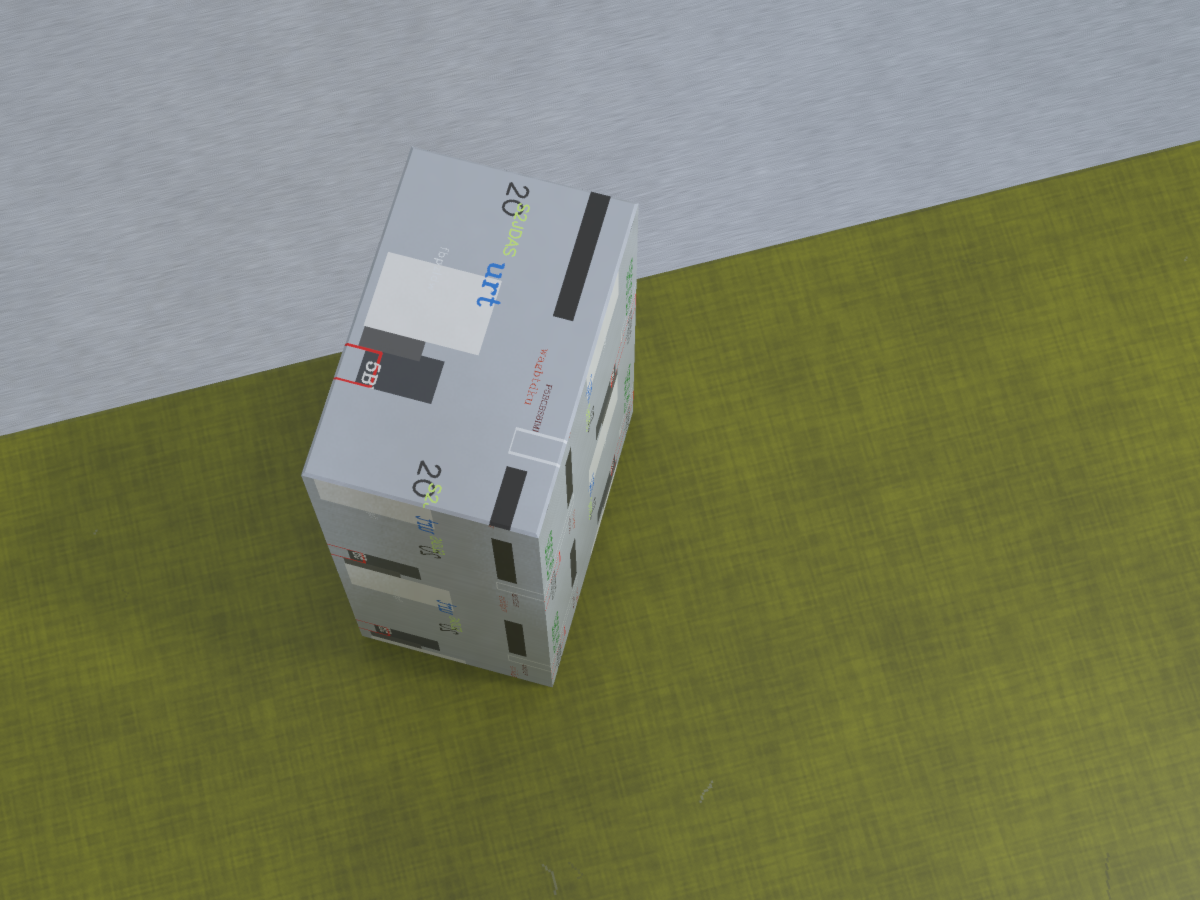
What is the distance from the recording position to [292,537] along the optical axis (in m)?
0.748

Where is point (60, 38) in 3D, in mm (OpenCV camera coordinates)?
(-415, -317, 1866)

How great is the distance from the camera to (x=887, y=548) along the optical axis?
2.449 feet

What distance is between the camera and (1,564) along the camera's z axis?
74.6 cm

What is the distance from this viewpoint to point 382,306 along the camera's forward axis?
1.984 ft

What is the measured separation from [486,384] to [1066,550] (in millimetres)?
231

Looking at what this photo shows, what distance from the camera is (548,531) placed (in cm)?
60.4

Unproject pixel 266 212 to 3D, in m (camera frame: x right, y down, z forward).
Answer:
(-0.250, -0.178, 1.818)

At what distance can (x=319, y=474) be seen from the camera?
0.590 meters

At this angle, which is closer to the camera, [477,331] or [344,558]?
[477,331]

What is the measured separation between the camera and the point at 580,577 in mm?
729

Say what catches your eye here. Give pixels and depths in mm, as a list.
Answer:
- box [479, 413]: 595 mm

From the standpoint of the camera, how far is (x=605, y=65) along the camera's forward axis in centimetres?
185.7

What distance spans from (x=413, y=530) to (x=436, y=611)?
0.252 ft

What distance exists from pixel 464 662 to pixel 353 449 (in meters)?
0.156

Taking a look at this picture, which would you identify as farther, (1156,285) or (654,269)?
(654,269)

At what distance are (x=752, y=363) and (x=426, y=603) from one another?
149mm

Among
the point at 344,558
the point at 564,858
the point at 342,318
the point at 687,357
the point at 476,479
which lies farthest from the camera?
the point at 342,318
